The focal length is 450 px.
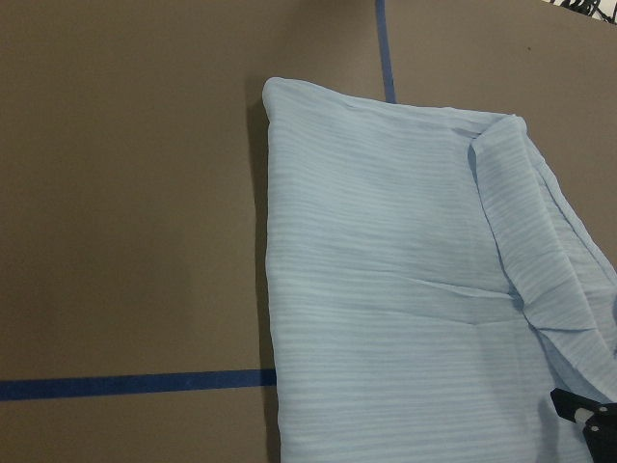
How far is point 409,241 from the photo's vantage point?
0.34 m

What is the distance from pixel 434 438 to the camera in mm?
300

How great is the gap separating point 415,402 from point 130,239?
0.21 meters

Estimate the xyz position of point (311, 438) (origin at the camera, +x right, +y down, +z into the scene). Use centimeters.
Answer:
(0.2, 12.3, 27.1)

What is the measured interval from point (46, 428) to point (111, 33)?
0.25m

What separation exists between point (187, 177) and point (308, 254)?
96mm

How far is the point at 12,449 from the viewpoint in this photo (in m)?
0.22

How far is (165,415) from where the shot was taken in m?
0.25

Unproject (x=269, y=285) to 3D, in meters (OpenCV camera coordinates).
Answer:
(-0.025, 0.033, 0.289)

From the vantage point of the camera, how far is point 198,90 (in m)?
0.32

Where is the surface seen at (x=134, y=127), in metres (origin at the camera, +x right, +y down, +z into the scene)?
(-0.115, -0.070, 0.295)

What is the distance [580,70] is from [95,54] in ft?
1.63

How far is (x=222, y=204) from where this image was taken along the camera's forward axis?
0.30 meters

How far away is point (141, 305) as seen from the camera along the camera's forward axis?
0.26 m

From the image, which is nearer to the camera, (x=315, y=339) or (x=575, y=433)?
(x=315, y=339)

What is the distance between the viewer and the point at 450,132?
39.6cm

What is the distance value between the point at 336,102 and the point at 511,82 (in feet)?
0.68

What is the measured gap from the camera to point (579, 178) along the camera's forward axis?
442 millimetres

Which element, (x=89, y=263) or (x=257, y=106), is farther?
(x=257, y=106)

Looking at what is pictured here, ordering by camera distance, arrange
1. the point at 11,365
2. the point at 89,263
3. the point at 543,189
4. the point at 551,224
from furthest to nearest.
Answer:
the point at 543,189 → the point at 551,224 → the point at 89,263 → the point at 11,365

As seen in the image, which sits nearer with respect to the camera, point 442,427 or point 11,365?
point 11,365

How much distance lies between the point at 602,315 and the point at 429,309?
18.1 centimetres

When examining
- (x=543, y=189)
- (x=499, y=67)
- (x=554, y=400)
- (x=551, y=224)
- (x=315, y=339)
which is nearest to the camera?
(x=315, y=339)
